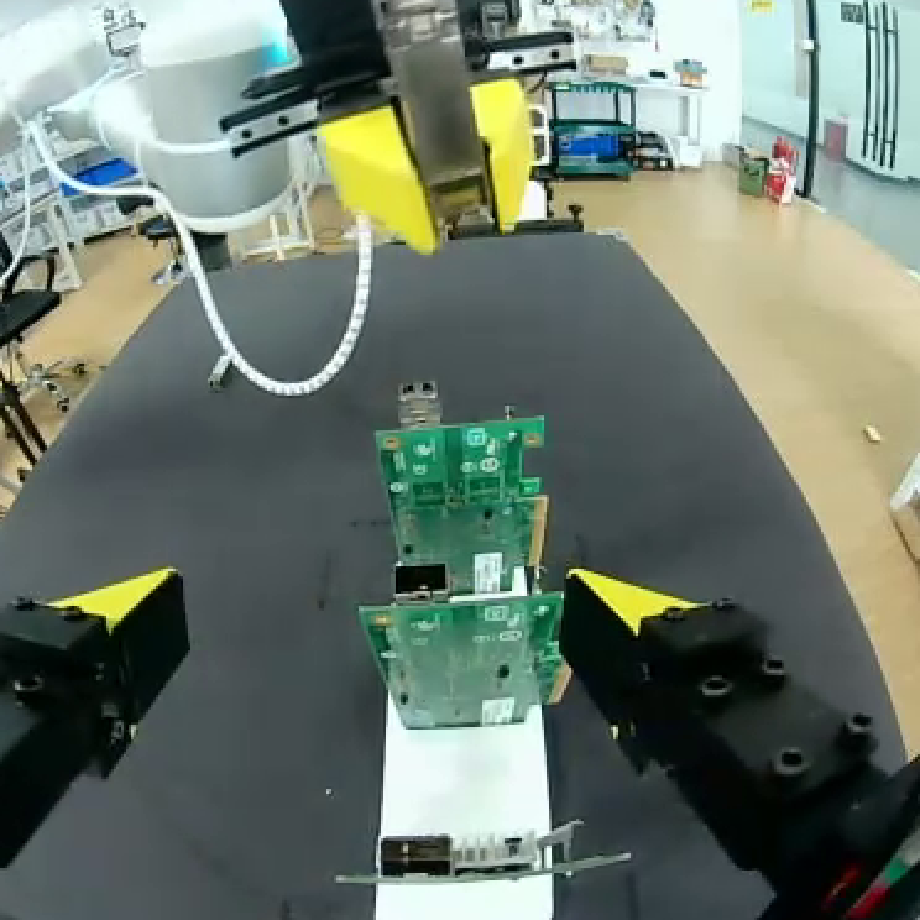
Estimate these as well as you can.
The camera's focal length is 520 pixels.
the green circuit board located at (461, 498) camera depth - 21.3 cm
